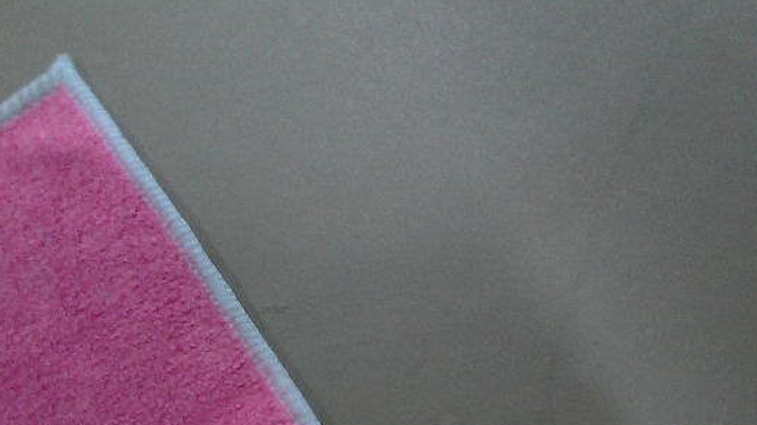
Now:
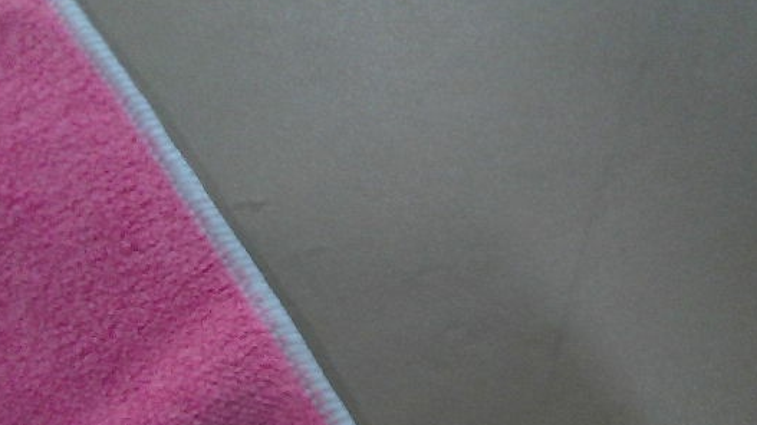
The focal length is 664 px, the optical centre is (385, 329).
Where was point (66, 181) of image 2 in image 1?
[121, 294]
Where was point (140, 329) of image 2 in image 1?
[184, 418]
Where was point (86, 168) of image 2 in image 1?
[138, 282]
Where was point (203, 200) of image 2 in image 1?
[236, 308]
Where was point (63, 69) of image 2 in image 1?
[117, 198]
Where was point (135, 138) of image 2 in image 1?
[178, 256]
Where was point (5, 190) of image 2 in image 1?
[70, 301]
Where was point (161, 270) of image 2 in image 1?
[201, 368]
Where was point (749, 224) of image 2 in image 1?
[702, 322]
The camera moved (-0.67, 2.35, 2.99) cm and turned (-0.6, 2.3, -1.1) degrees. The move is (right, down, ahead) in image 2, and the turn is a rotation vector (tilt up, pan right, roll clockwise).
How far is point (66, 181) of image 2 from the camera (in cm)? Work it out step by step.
In image 1: (121, 294)
Lens distortion: small
With the camera's turn undone = (121, 294) rotated by (0.6, -2.3, 1.1) degrees = (90, 281)
Parallax in y = 281 − 181 = 100 px
Pixels from centre = 281 − 329 = -48 px
Depth = (focal length × move down − pixels from centre × move ahead) ÷ parallax = (664 × 2.35 − (-48) × 2.99) ÷ 100 = (1560.4 − (-143.52)) ÷ 100 = 1703.92 ÷ 100 = 17.0 cm
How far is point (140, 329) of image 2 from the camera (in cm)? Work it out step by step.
In image 1: (184, 418)
Lens distortion: small
With the camera's turn undone = (184, 418) rotated by (0.6, -2.3, 1.1) degrees = (153, 408)
Parallax in y = 408 − 329 = 79 px
Pixels from centre = 408 − 329 = 79 px
Depth = (focal length × move down − pixels from centre × move ahead) ÷ parallax = (664 × 2.35 − 79 × 2.99) ÷ 79 = (1560.4 − 236.21) ÷ 79 = 1324.19 ÷ 79 = 16.8 cm
